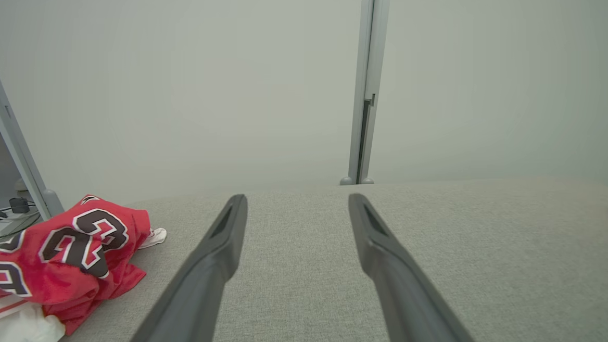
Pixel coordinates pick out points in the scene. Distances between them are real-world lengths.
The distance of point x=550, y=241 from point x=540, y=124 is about 66.3 cm.
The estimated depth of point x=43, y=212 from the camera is 79.6 cm.
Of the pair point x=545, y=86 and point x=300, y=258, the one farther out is point x=545, y=86.
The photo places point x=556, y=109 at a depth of 76.9 cm.
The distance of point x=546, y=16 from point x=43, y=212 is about 161.7 cm.
